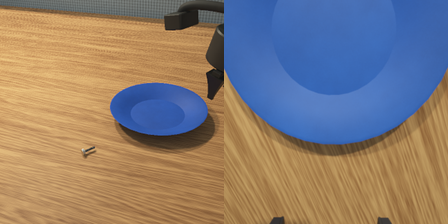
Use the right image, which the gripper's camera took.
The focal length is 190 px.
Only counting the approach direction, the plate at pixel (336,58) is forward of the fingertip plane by 95 mm.
